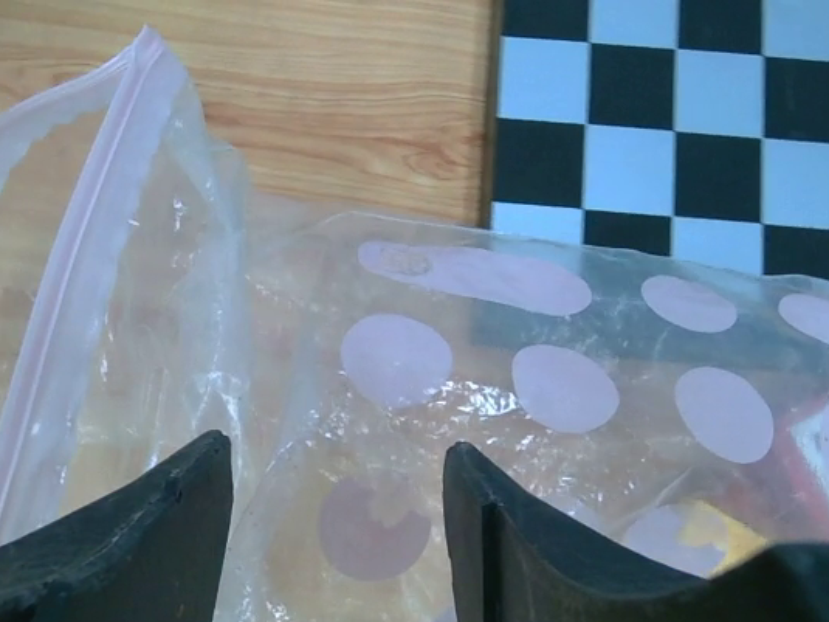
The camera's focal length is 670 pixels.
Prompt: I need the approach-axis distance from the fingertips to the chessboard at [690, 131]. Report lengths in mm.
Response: about 161 mm

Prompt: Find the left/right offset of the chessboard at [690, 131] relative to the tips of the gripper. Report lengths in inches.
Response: right by 5.4 in

